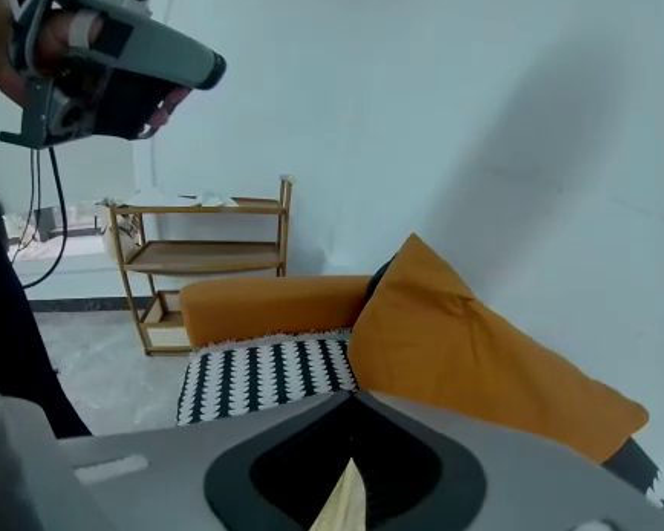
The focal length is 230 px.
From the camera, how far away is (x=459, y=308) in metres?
0.331

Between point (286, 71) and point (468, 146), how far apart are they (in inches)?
35.75

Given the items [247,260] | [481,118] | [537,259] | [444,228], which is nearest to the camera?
[537,259]

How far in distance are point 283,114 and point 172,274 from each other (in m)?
0.833

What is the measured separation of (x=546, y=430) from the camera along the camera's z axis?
0.153 m

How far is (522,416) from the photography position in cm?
18.3

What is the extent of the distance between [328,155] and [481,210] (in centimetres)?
84.8

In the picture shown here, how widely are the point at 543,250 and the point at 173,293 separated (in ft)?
4.797

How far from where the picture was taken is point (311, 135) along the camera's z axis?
103.7 centimetres

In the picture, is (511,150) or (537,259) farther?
(511,150)

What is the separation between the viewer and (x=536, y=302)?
0.319 m

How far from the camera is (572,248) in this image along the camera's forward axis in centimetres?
25.8

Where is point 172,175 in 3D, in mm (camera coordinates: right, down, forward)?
(-739, -419, 943)

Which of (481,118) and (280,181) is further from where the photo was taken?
(280,181)

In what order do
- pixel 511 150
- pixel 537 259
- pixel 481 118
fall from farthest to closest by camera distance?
pixel 481 118
pixel 511 150
pixel 537 259

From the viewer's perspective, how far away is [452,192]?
1.719 ft

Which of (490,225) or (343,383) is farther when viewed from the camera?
(343,383)

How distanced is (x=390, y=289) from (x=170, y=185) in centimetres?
109.1

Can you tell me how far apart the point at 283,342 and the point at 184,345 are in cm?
63.0

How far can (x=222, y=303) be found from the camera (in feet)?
1.883

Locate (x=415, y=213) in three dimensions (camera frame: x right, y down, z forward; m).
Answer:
(0.252, -0.162, 0.671)

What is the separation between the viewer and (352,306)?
70.4 cm

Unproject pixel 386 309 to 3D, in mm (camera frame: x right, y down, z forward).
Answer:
(110, 90, 453)
